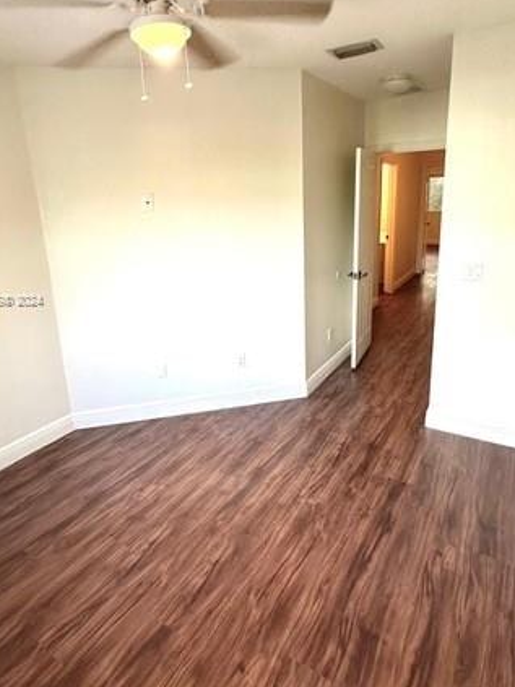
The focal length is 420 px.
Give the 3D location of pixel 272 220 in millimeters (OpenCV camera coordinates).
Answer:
(105, -943, 3101)

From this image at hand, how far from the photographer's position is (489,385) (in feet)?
9.27

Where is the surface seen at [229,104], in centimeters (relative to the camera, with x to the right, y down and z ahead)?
(-20, -169, 281)

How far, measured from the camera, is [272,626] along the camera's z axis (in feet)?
5.80

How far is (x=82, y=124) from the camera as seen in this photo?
2.62 meters

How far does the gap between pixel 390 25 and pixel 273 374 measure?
2458mm

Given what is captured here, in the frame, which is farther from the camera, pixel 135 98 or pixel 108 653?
pixel 135 98

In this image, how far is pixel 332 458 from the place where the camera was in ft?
9.24

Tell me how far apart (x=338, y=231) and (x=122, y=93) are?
6.95ft

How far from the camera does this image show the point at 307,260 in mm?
3310

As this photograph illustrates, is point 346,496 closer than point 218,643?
No

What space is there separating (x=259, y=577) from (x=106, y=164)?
2566 mm

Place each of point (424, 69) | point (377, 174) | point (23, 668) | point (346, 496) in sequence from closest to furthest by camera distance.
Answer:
point (23, 668), point (346, 496), point (424, 69), point (377, 174)

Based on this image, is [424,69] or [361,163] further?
[361,163]

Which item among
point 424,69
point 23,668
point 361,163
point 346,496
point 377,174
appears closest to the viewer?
point 23,668

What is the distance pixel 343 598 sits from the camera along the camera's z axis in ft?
6.15

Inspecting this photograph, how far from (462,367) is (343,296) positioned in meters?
1.47

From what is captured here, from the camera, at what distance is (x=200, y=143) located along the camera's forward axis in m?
2.85

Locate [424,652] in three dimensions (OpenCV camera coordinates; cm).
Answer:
(60, 109, 167)

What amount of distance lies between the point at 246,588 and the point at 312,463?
97 cm

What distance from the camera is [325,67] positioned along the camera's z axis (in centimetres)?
280

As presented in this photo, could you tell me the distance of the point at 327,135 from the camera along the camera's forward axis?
334cm

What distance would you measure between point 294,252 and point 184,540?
2048mm
